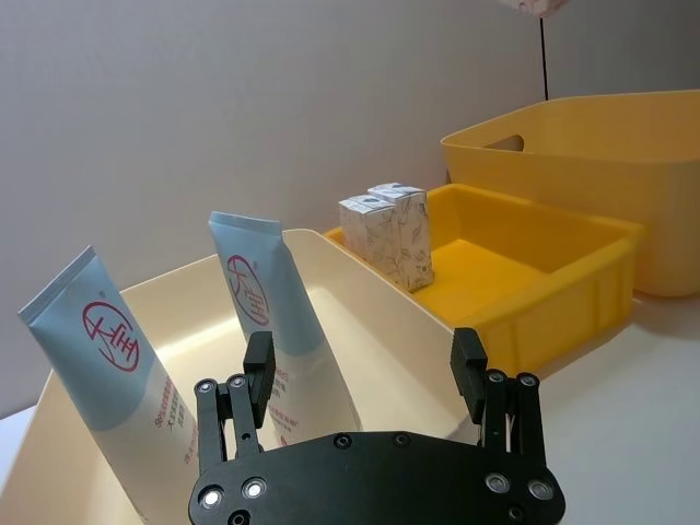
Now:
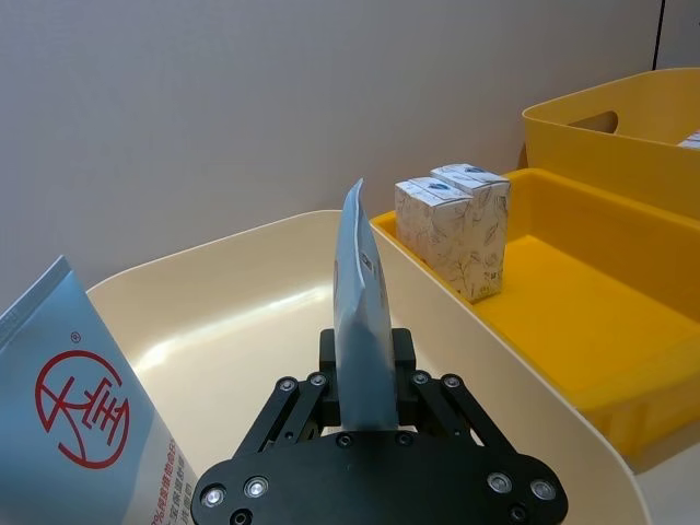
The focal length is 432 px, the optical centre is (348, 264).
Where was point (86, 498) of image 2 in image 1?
[117, 384]
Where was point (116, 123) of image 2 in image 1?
[111, 170]
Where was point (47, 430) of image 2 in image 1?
[91, 339]
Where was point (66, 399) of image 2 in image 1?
[100, 328]
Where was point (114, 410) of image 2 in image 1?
[128, 344]
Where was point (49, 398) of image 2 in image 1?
[90, 324]
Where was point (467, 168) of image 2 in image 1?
[394, 185]
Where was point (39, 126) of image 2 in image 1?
[50, 177]
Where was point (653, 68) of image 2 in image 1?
[546, 98]
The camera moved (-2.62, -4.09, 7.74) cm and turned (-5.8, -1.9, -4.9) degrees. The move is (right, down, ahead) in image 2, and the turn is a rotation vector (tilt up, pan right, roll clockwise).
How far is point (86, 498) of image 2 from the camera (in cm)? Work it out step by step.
In image 1: (117, 384)
Lens distortion: small
Corrected for the turn = (117, 384) rotated by (5.8, 1.9, 4.9) degrees = (132, 318)
Disparity in y = 318 − 498 = -180 px
Pixels from centre = 318 − 264 = 54 px
Depth = (focal length × move down − pixels from centre × move ahead) ÷ disparity = (432 × (-4.09) − 54 × 7.74) ÷ (-180) = (-1766.88 − 417.96) ÷ (-180) = -2184.84 ÷ (-180) = 12.1 cm
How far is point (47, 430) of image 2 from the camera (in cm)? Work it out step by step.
In image 1: (91, 339)
Lens distortion: small
Corrected for the turn = (91, 339) rotated by (5.8, 1.9, 4.9) degrees = (109, 273)
Disparity in y = 273 − 430 = -157 px
Pixels from centre = 273 − 264 = 9 px
Depth = (focal length × move down − pixels from centre × move ahead) ÷ disparity = (432 × (-4.09) − 9 × 7.74) ÷ (-157) = (-1766.88 − 69.66) ÷ (-157) = -1836.54 ÷ (-157) = 11.7 cm
